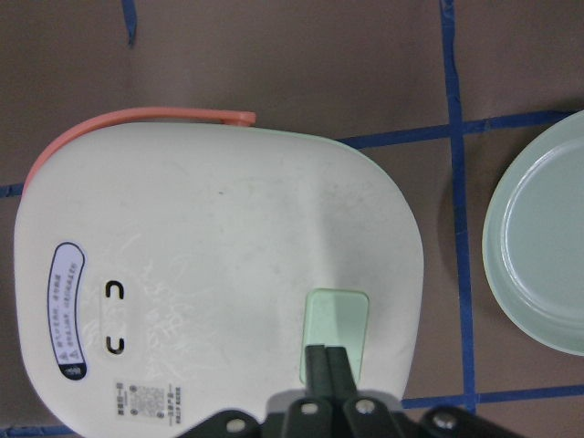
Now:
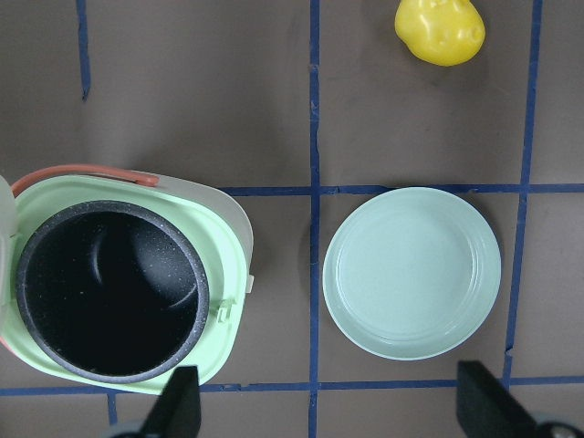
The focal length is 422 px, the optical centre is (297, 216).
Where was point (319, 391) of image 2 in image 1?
[479, 406]
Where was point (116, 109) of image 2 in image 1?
[173, 53]
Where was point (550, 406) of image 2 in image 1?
out of view
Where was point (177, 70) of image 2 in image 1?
out of view
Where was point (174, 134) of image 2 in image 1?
[253, 75]
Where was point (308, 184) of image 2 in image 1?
[446, 122]
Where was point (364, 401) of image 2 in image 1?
[542, 413]
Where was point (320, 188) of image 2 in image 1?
[463, 125]
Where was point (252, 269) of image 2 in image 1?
hidden
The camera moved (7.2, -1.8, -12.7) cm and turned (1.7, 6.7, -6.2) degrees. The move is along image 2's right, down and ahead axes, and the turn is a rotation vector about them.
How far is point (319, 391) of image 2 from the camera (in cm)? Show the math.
In image 1: (479, 406)
Lens distortion: small
Without the rotation = (479, 406) rotated by (-1.7, -6.7, 6.2) degrees = (404, 429)
Parallax in x = 404 − 319 = 85 px
Pixels from centre = 404 − 297 = 107 px
Depth = (focal length × move right − pixels from centre × move ahead) ÷ parallax = (422 × 7.2 − 107 × (-12.7)) ÷ 85 = (3038.4 − (-1358.9)) ÷ 85 = 4397.3 ÷ 85 = 51.7 cm
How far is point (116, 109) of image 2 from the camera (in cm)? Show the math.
In image 1: (173, 53)
Lens distortion: small
Without the rotation = (173, 53) rotated by (-1.7, -6.7, 6.2) degrees = (138, 46)
Parallax in y = 46 − 109 = -63 px
Pixels from centre = 46 − 216 = -170 px
Depth = (focal length × move down − pixels from centre × move ahead) ÷ parallax = (422 × (-1.8) − (-170) × (-12.7)) ÷ (-63) = (-759.6 − 2159) ÷ (-63) = -2918.6 ÷ (-63) = 46.3 cm
